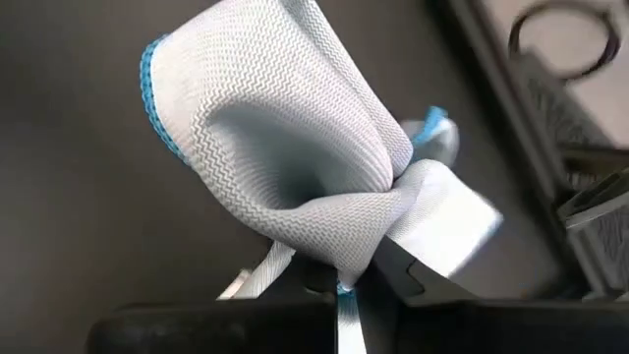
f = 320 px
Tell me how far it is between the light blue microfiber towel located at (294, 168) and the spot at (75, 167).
That's roughly 17 centimetres.
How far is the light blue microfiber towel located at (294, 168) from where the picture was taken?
I'd say 9 centimetres.
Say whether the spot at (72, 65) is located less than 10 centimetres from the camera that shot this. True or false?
False
